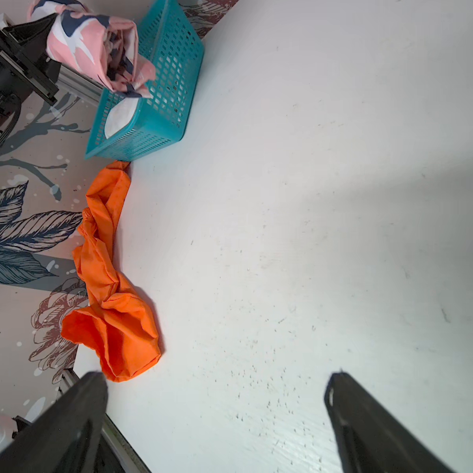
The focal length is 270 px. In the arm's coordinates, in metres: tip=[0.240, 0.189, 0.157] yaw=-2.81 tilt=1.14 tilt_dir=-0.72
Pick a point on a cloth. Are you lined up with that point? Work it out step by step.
Cloth: at (115, 326)
Going straight down, the gripper lands at: (372, 379)
Offset right in the picture ≈ -0.381 m
Offset up in the picture ≈ 0.067 m
Picture right, in the arm's axes = (cos(yaw), sin(yaw)) = (cos(-2.81), sin(-2.81)) = (-0.946, -0.326)
Picture up, in the arm's axes = (-sin(yaw), cos(yaw)) = (0.326, -0.946)
Move = offset right * picture right + offset up * picture up = -0.381 * (-0.946, -0.326) + 0.067 * (0.326, -0.946) = (0.382, 0.061) m
Target = tip + move = (0.240, 0.189) + (0.382, 0.061) = (0.622, 0.250) m
Length of the move = sqrt(0.382^2 + 0.061^2) = 0.387 m
Lined up (within 0.02 m)? 0.387 >= 0.02, so no
